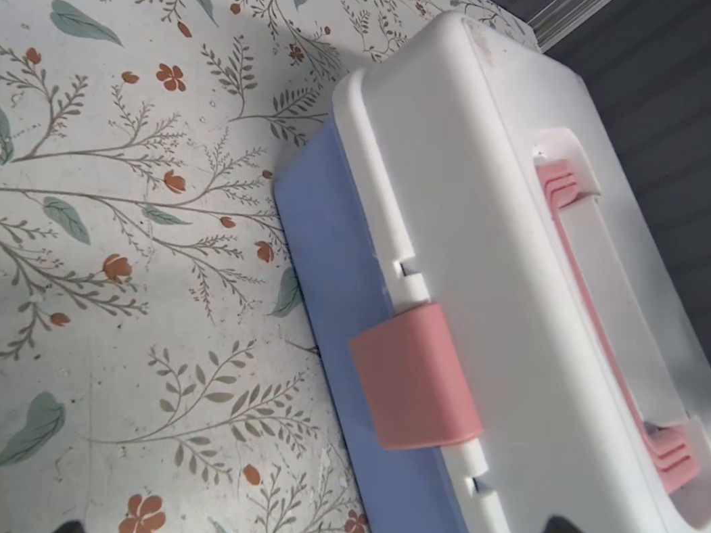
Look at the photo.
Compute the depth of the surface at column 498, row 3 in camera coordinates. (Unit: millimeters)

About 718 mm from the camera.

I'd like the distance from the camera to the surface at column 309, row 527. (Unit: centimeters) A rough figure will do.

I'd estimate 20 cm.

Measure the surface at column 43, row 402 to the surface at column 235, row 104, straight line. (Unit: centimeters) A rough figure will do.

It comes to 18 cm.

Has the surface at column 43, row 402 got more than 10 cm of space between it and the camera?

Yes.

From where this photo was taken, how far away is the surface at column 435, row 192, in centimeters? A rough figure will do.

Somewhere near 18 cm.

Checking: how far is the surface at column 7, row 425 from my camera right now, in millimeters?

The camera is 143 mm from the surface at column 7, row 425.

